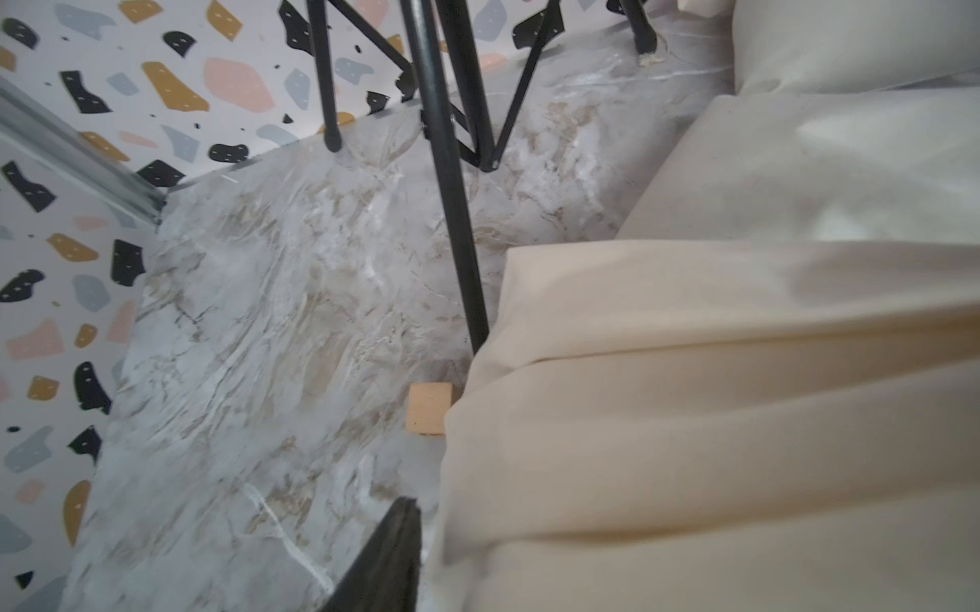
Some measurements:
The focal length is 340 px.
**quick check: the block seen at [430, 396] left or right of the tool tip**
Left

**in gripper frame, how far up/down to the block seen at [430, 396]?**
Down 0.060 m

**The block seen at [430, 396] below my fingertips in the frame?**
No

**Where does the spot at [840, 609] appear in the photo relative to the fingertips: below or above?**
Below

